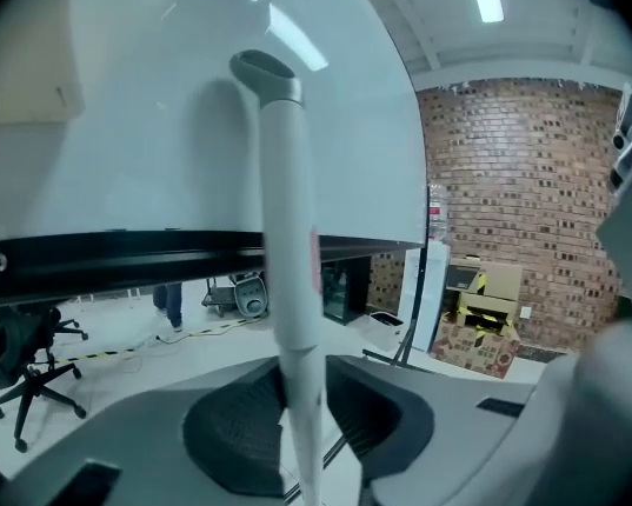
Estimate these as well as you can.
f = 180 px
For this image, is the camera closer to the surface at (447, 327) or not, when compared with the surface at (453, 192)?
yes
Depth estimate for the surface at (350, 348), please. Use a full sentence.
The surface at (350, 348) has a depth from the camera of 1.226 m.
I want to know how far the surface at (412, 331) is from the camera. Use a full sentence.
The camera sees the surface at (412, 331) at a depth of 0.825 m.
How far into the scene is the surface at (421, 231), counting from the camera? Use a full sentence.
The camera sees the surface at (421, 231) at a depth of 0.703 m.
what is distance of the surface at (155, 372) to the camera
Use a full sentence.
From the viewpoint of this photo, the surface at (155, 372) is 0.700 m away.
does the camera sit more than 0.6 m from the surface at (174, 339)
yes
